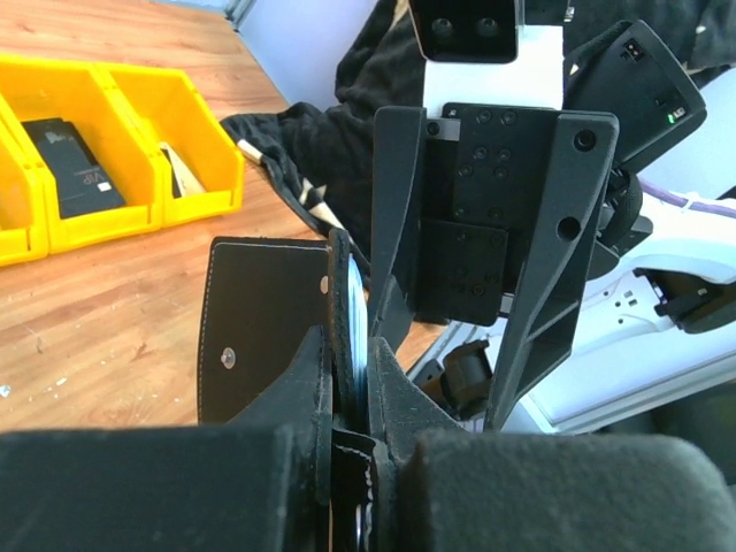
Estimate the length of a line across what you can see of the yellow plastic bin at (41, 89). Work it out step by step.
Real size ~ 18.3 cm
Opposite edges: (44, 60), (121, 236)
Size in the image = sqrt((121 - 44)**2 + (236 - 60)**2) = 192 px
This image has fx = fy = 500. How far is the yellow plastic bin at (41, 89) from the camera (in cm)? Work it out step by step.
Distance = focal length * real size / size in the image = 500 * 18.3 / 192 = 47.7 cm
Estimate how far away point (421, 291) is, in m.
0.245
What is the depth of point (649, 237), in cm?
36.1
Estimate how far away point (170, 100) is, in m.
0.617
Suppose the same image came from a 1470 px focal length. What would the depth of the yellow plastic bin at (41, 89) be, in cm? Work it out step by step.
Distance = focal length * real size / size in the image = 1470 * 18.3 / 192 = 140.1 cm
